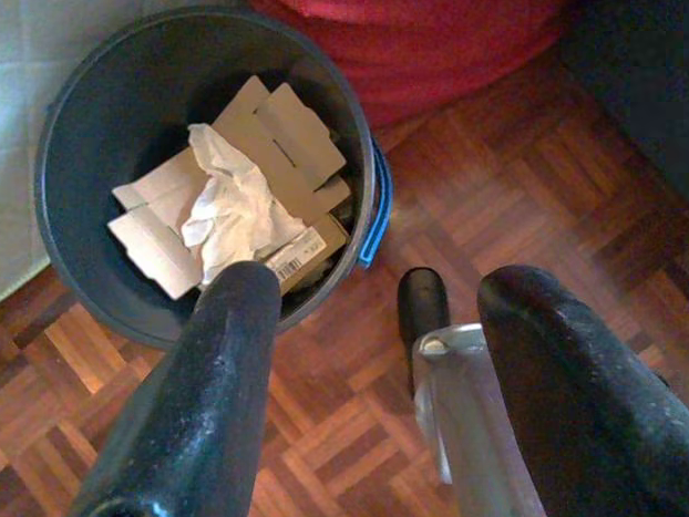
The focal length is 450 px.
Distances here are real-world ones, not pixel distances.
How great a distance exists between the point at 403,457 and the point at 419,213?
1.171 feet

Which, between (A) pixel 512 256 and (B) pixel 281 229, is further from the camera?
(A) pixel 512 256

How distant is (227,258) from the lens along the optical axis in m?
0.501

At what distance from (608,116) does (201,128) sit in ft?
1.813

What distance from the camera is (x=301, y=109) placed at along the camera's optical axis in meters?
0.436

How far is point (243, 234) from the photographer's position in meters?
0.505

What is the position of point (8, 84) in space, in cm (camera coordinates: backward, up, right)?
(-37.5, 14.8, -28.5)

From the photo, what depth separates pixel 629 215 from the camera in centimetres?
61.7

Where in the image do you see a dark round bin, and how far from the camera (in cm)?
(74,127), 39.3 cm

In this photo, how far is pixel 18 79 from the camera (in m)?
0.376

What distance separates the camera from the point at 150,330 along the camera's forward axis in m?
0.400

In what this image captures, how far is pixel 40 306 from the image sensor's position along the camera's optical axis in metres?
0.681

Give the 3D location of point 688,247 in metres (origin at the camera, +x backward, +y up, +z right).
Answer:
(-0.610, 0.016, 0.482)

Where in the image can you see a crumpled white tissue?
(230,206)

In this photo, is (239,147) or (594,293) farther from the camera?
(594,293)

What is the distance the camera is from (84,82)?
1.251 ft

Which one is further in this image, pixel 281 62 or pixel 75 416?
pixel 75 416

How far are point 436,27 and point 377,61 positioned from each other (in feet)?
0.221

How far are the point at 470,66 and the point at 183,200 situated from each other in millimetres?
375
